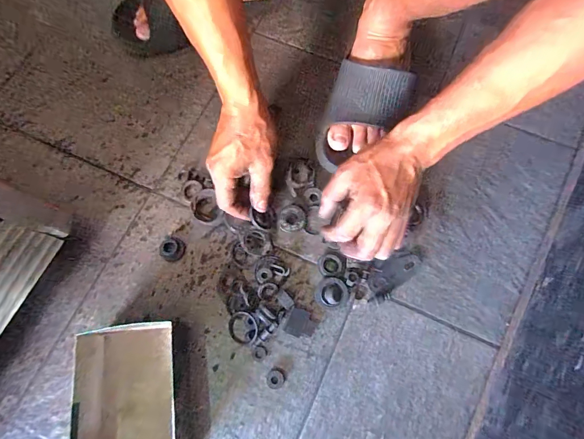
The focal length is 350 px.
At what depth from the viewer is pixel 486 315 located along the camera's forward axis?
1.345 feet

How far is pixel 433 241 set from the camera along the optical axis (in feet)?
1.443

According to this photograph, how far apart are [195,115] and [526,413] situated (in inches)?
19.81

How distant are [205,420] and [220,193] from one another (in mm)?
249

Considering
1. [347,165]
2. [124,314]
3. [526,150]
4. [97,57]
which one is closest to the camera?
[347,165]

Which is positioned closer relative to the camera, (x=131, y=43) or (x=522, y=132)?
(x=522, y=132)

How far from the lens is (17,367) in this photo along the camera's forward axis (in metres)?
0.396

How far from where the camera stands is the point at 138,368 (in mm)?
400

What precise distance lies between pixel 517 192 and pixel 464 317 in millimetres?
183

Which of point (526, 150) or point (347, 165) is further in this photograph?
point (526, 150)

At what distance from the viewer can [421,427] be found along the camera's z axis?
374mm

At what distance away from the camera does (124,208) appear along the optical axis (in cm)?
45.7

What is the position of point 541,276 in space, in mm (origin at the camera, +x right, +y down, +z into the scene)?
(271, 62, 378)

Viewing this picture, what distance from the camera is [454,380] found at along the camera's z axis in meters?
0.387

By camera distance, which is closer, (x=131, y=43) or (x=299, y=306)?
(x=299, y=306)

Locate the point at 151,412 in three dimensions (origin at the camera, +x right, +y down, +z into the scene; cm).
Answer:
(-15.5, 21.4, 38.6)

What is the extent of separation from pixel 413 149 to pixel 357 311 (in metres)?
0.195

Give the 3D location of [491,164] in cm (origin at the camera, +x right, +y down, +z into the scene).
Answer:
(26.9, -7.4, 46.9)

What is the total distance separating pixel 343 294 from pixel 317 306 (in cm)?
3.4

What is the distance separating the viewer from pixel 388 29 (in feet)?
1.358

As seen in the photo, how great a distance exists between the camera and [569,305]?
1.029ft

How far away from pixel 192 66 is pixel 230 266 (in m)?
0.309

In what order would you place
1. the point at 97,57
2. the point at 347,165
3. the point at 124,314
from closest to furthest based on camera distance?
the point at 347,165 < the point at 124,314 < the point at 97,57
